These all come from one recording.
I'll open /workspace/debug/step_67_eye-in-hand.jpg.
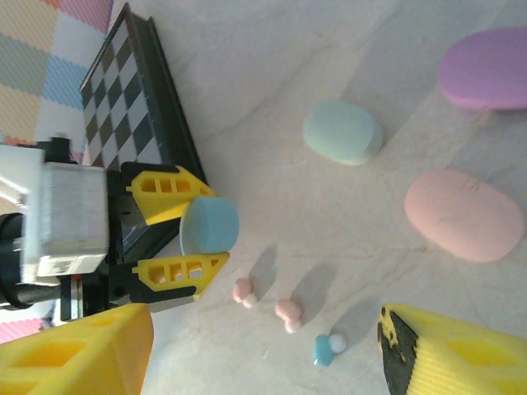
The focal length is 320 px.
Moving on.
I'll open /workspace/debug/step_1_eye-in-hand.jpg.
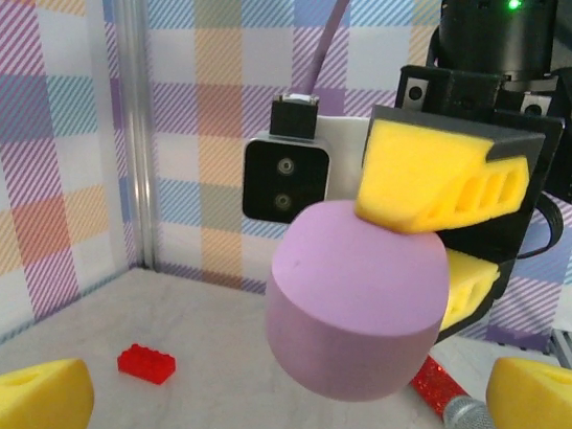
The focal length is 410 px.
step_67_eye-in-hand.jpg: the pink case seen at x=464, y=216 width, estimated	0.042 m
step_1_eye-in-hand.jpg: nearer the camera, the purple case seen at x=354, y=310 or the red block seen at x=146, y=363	The purple case
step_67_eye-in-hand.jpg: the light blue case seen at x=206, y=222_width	0.040 m
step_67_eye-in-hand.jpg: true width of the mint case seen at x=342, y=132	0.041 m
